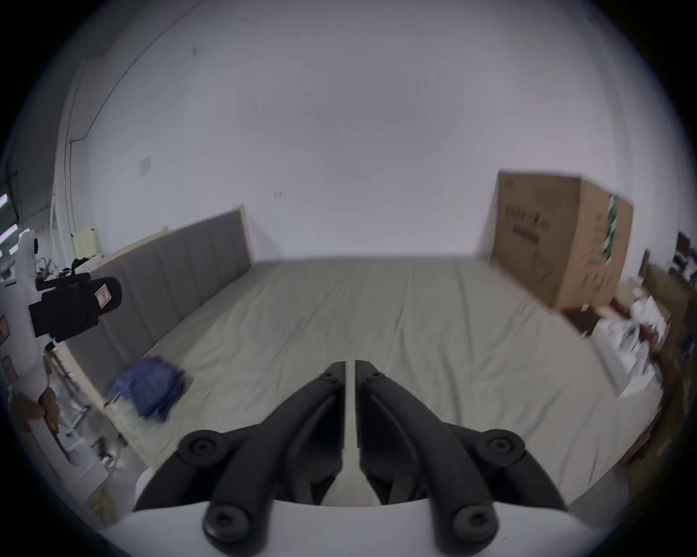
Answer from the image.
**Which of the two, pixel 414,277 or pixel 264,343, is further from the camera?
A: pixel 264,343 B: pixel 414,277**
B

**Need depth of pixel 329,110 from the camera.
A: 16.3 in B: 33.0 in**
B

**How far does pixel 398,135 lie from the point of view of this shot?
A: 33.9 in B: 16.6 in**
A

